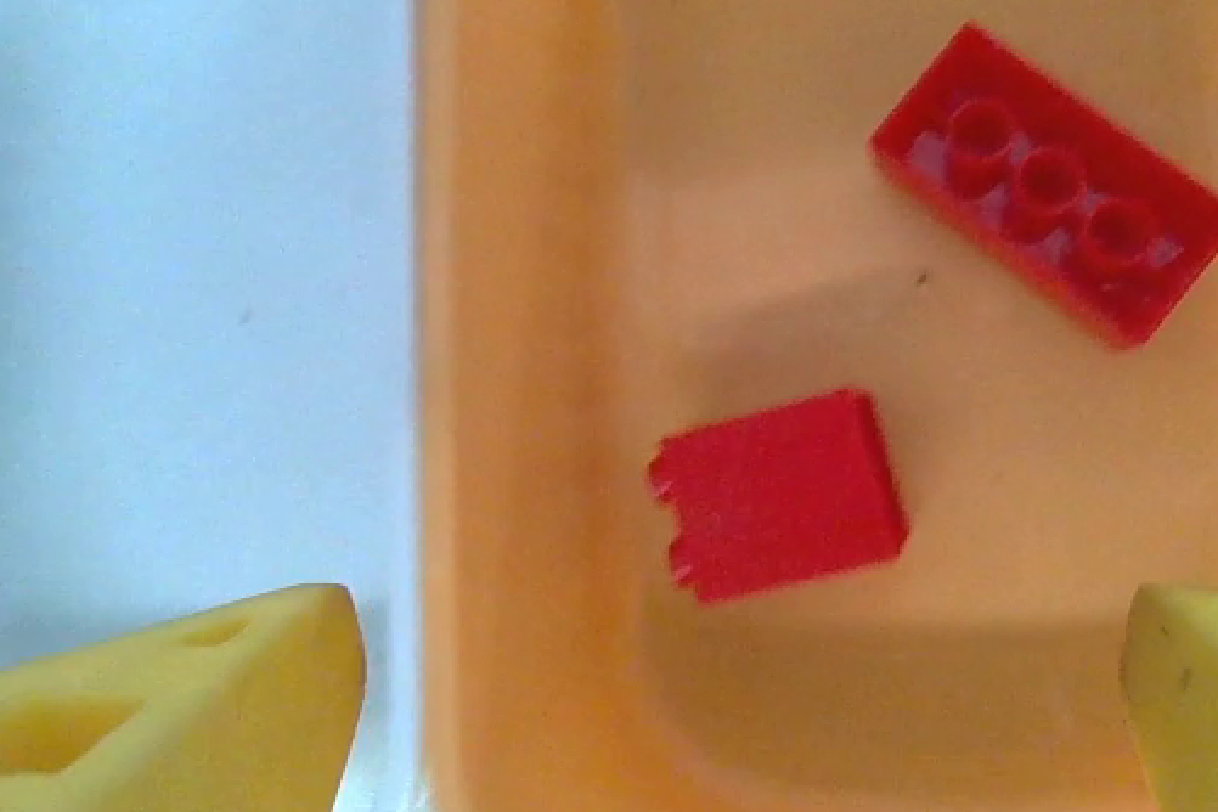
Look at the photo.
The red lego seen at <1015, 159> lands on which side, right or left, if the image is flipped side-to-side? left
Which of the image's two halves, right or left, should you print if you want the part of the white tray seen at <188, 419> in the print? left
